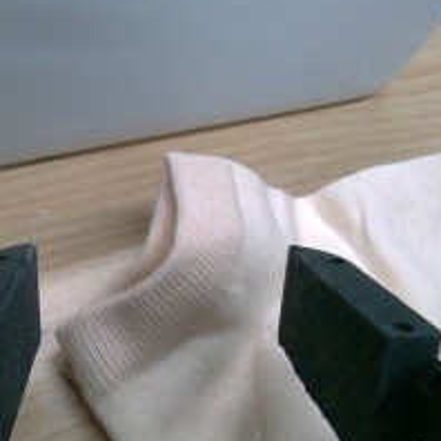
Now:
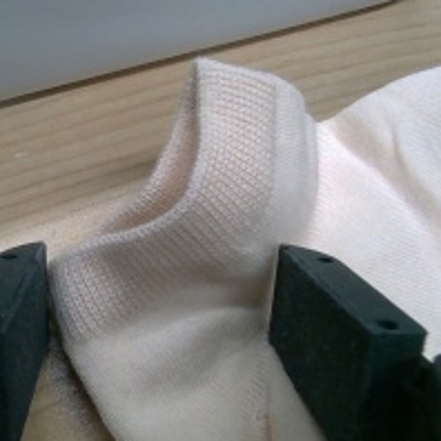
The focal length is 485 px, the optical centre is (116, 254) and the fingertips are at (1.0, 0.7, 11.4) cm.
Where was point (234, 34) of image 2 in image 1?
[230, 116]
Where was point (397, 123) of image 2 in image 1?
[365, 205]
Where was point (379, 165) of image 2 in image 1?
[349, 238]
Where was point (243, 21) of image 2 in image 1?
[240, 106]
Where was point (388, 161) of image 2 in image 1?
[356, 235]
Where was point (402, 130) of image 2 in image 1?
[369, 211]
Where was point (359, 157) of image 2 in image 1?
[333, 228]
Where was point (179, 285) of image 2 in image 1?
[180, 330]
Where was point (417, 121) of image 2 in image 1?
[382, 205]
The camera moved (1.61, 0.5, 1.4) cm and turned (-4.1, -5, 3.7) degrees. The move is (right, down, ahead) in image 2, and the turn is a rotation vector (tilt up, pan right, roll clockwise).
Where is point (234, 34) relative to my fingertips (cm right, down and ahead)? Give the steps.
In image 1: (230, 116)
Lens distortion: small
With the camera's turn undone = (230, 116) rotated by (4.1, 5, -3.7) degrees = (268, 65)
Parallax in x = 268 − 234 = 34 px
Pixels from centre = 268 − 116 = 152 px
Depth = (focal length × move right − pixels from centre × move ahead) ÷ parallax = (485 × 1.61 − 152 × 1.4) ÷ 34 = (780.85 − 212.8) ÷ 34 = 568.05 ÷ 34 = 16.7 cm
Right of the camera = (x − centre x) × depth ÷ focal length = (234 − 116) × 16.7 ÷ 485 = 4.1 cm
Down from the camera = (y − centre y) × depth ÷ focal length = (34 − 254) × 16.7 ÷ 485 = -7.6 cm
Offset = (right, down, depth) − fingertips = (4.1, -7.6, 16.7) − (1.0, 0.7, 11.4) = (3.1, -8.3, 5.3) cm
Would closing now pinch that exact spot? no
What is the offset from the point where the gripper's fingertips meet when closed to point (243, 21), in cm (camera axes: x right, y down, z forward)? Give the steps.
In image 1: (240, 106)
Lens distortion: small
With the camera's turn undone = (240, 106) rotated by (4.1, 5, -3.7) degrees = (279, 53)
Parallax in x = 279 − 243 = 36 px
Pixels from centre = 279 − 116 = 163 px
Depth = (focal length × move right − pixels from centre × move ahead) ÷ parallax = (485 × 1.61 − 163 × 1.4) ÷ 36 = (780.85 − 228.2) ÷ 36 = 552.65 ÷ 36 = 15.4 cm
Right of the camera = (x − centre x) × depth ÷ focal length = (243 − 116) × 15.4 ÷ 485 = 4.0 cm
Down from the camera = (y − centre y) × depth ÷ focal length = (21 − 254) × 15.4 ÷ 485 = -7.4 cm
Offset = (right, down, depth) − fingertips = (4.0, -7.4, 15.4) − (1.0, 0.7, 11.4) = (3.0, -8.1, 4.0) cm
Would closing now pinch that exact spot? no
